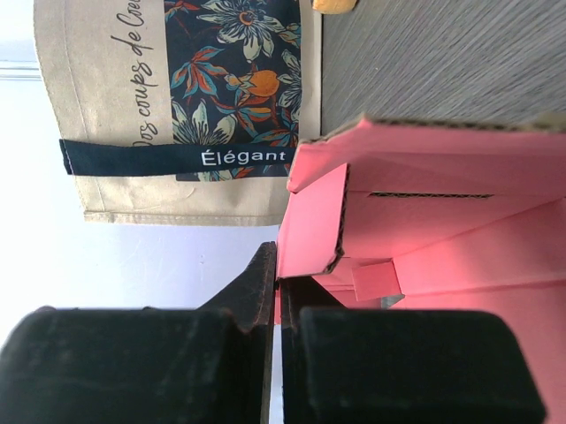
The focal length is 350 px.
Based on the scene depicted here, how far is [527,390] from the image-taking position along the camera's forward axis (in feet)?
0.100

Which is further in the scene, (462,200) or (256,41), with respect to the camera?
(256,41)

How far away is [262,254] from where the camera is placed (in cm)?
12.9

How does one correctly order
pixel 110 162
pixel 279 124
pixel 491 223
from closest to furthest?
pixel 491 223
pixel 110 162
pixel 279 124

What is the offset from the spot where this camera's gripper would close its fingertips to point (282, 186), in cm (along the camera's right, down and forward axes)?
(0.1, -4.6, 24.2)

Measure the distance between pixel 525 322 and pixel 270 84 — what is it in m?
0.300

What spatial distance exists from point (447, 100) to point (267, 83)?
22.1cm

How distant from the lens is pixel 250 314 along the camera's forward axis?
76mm

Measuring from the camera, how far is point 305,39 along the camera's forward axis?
354mm

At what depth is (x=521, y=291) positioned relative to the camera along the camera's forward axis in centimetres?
12.0

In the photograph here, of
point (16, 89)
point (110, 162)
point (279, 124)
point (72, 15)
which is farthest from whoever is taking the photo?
point (16, 89)

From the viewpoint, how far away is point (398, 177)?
88mm

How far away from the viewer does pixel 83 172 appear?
1.122 feet

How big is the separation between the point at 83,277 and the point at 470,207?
31.36 inches

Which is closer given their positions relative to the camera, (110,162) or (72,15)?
(72,15)

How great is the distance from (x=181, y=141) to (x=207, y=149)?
0.030 metres

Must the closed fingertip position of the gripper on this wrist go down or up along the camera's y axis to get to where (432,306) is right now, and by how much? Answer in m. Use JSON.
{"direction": "down", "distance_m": 0.030}

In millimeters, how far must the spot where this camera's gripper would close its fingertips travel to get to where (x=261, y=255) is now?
21

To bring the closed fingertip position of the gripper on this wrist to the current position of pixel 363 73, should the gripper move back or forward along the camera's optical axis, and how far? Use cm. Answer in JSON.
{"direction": "forward", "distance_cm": 10.5}

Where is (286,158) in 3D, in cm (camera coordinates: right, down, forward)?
(0.3, -5.5, 36.1)

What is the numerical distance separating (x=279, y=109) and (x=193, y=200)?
0.136m

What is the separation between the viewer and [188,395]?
1.19 inches

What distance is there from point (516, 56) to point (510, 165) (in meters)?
0.068

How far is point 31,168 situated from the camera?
28.95 inches

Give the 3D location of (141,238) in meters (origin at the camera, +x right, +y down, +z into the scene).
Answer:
(-0.308, 0.059, 0.748)

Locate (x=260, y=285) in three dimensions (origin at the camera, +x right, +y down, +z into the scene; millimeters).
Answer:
(-7, 21, 97)

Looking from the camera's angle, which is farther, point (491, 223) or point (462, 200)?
point (491, 223)
